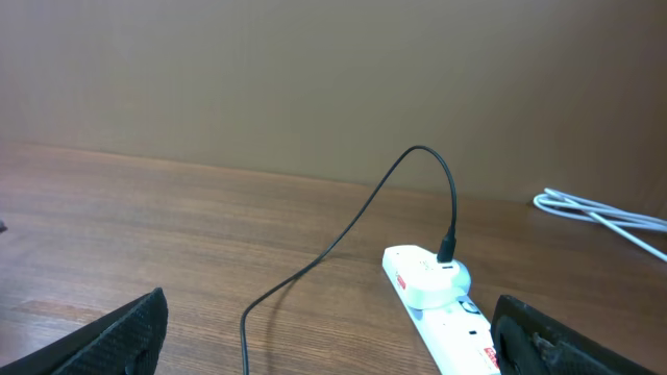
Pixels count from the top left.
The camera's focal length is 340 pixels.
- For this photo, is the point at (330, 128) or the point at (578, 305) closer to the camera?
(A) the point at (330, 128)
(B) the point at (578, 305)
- (B) the point at (578, 305)
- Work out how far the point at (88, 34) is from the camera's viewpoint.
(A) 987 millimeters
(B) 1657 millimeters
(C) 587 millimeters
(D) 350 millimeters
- (C) 587 millimeters
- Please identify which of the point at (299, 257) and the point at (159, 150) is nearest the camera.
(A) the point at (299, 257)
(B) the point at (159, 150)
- (A) the point at (299, 257)
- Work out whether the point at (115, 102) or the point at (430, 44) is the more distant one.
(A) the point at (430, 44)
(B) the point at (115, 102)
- (B) the point at (115, 102)
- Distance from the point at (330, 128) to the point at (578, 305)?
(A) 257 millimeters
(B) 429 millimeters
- (B) 429 millimeters
